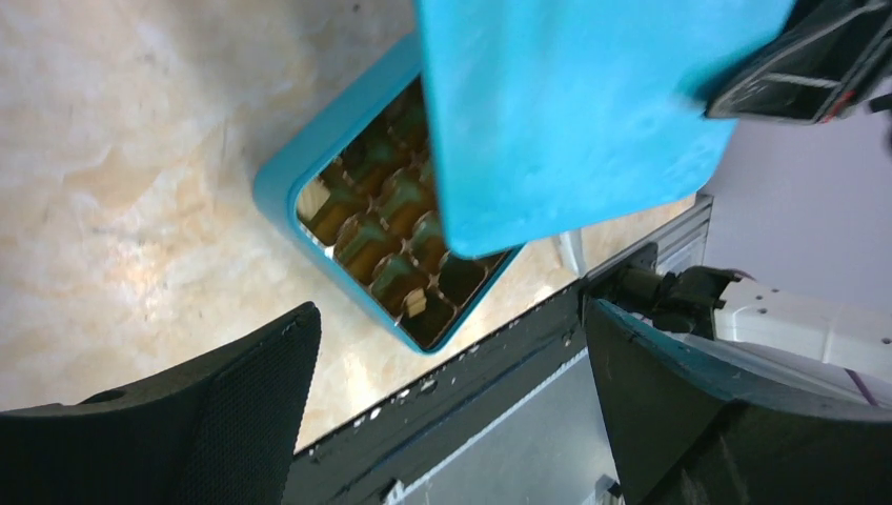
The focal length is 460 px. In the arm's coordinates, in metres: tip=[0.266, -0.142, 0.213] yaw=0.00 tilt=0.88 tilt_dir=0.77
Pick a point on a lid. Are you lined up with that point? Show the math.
Lid: at (571, 81)
Where the gripper would land if it went straight down: (267, 219)
Gap right in the picture ≈ 0.102 m
Gap up in the picture ≈ 0.077 m
Picture right, in the arm's axes = (cos(yaw), sin(yaw)) = (cos(0.00), sin(0.00)) = (1.000, 0.000)
Picture up, in the arm's axes = (-sin(yaw), cos(yaw)) = (0.000, 1.000)
Move = gap right × picture right + gap up × picture up = 0.102 × (1.000, 0.000) + 0.077 × (0.000, 1.000) = (0.102, 0.077) m
Target = tip + move = (0.266, -0.142) + (0.102, 0.077) = (0.368, -0.065) m
Distance to move = √(0.102² + 0.077²) = 0.128 m
Lined up (within 0.02 m)? 0.128 ≥ 0.02, so no
